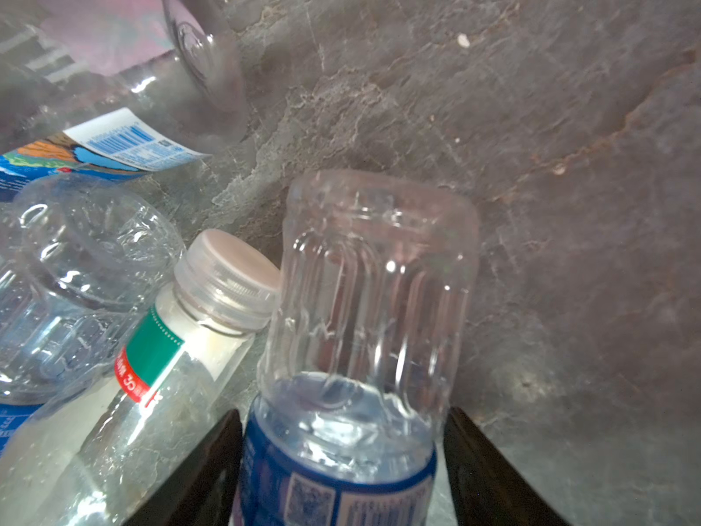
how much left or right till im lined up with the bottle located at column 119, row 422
I need to move sideways to line up with the bottle located at column 119, row 422, and the move is 7.6 centimeters left.

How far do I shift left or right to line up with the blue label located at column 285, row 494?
The side offset from the fingertips to the blue label located at column 285, row 494 works out to 1.3 centimeters left.

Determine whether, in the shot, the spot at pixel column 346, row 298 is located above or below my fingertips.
In the shot, the spot at pixel column 346, row 298 is above the fingertips.

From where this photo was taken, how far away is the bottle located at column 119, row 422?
The z-distance from the camera to the bottle located at column 119, row 422 is 10.2 centimeters.

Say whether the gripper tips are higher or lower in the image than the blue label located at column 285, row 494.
In the image, the gripper tips appear higher than the blue label located at column 285, row 494.

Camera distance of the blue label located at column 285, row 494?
The photo places the blue label located at column 285, row 494 at a depth of 7.7 centimeters.

